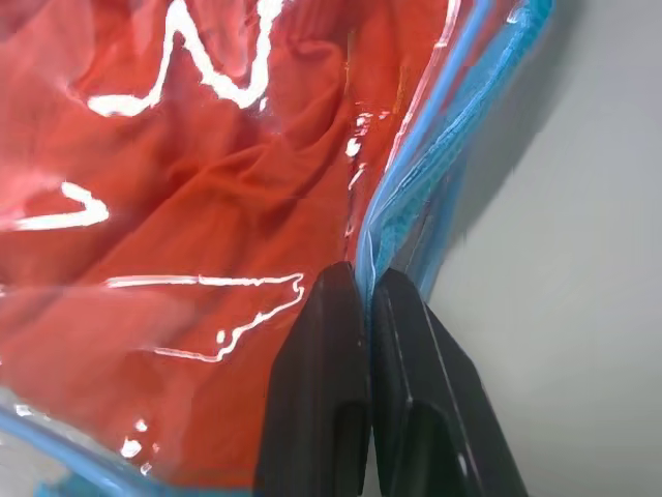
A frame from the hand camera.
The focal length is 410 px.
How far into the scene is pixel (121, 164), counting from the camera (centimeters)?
14.8 centimeters.

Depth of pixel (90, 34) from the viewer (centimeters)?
16.3 centimeters.

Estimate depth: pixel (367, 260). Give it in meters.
0.084 meters.

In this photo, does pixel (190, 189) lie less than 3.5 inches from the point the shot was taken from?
No.

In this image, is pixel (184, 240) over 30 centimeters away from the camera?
No.

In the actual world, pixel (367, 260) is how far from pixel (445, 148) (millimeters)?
33 millimeters.

